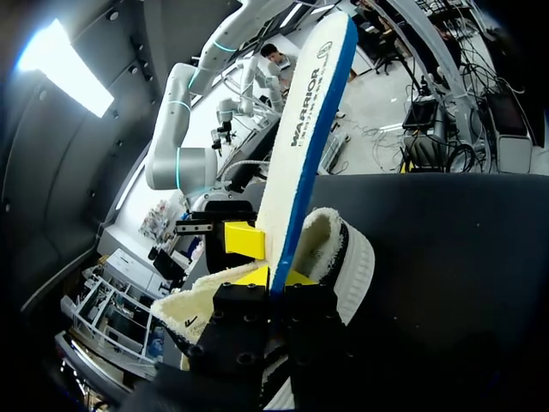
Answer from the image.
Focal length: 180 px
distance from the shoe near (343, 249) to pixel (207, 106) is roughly 492.1 cm
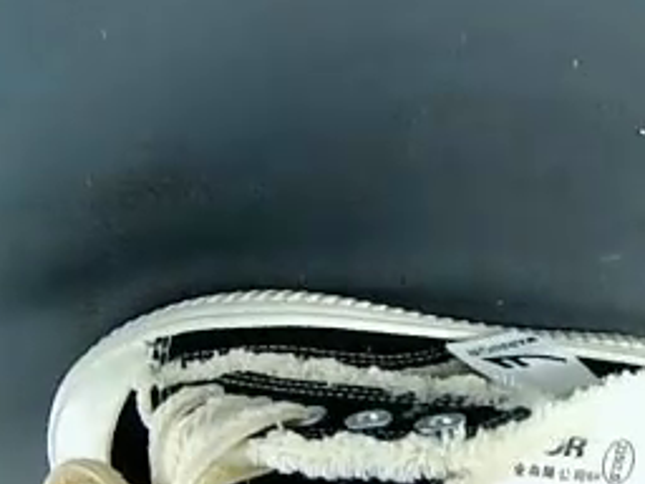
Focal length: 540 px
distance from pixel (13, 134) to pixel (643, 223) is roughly 29.0 cm
